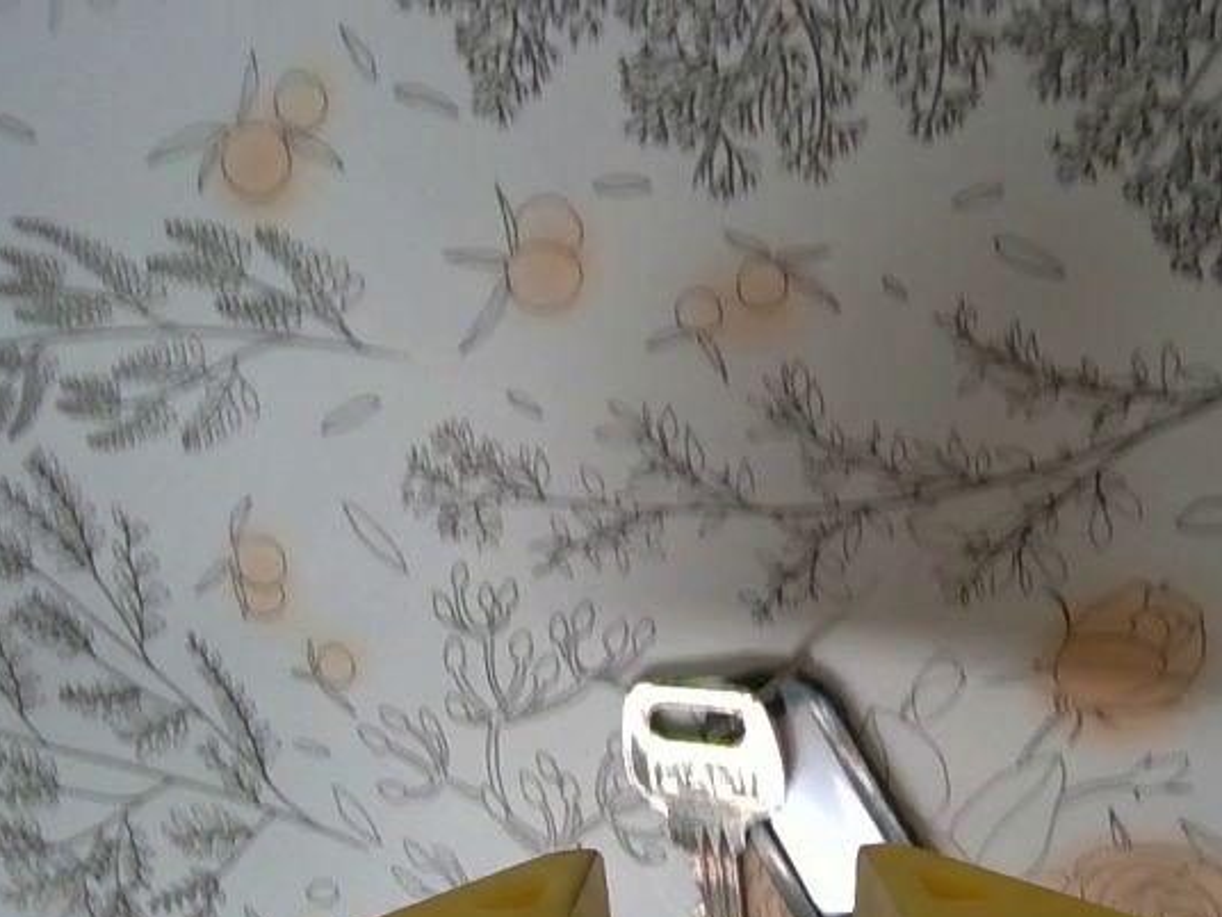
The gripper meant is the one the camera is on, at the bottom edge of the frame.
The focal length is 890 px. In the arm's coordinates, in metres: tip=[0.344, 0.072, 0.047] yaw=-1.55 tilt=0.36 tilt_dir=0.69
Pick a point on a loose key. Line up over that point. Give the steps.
Loose key: at (710, 788)
Going straight down, the gripper lands at: (782, 762)
Offset right in the picture ≈ -0.011 m
Offset up in the picture ≈ -0.006 m
Picture right, in the arm's axes = (cos(yaw), sin(yaw)) = (cos(-1.55), sin(-1.55)) = (0.021, -1.000)
Picture up, in the arm's axes = (-sin(yaw), cos(yaw)) = (1.000, 0.021)
Move = offset right · picture right + offset up · picture up = -0.011 · (0.021, -1.000) + (-0.006) · (1.000, 0.021) = (-0.006, 0.011) m
Goal = tip + move = (0.344, 0.072) + (-0.006, 0.011) = (0.338, 0.083) m
Length of the move = √((-0.006)² + 0.011²) = 0.013 m
Lined up before moving (within 0.02 m)? 0.013 < 0.02, so yes
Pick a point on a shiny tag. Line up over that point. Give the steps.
Shiny tag: at (833, 840)
Going straight down, the gripper lands at: (782, 762)
Offset right in the picture ≈ 0.008 m
Offset up in the picture ≈ -0.012 m
Picture right, in the arm's axes = (cos(yaw), sin(yaw)) = (cos(-1.55), sin(-1.55)) = (0.021, -1.000)
Picture up, in the arm's axes = (-sin(yaw), cos(yaw)) = (1.000, 0.021)
Move = offset right · picture right + offset up · picture up = 0.008 · (0.021, -1.000) + (-0.012) · (1.000, 0.021) = (-0.012, -0.008) m
Goal = tip + move = (0.344, 0.072) + (-0.012, -0.008) = (0.332, 0.064) m
Length of the move = √((-0.012)² + (-0.008)²) = 0.014 m
Lined up before moving (within 0.02 m)? 0.014 < 0.02, so yes
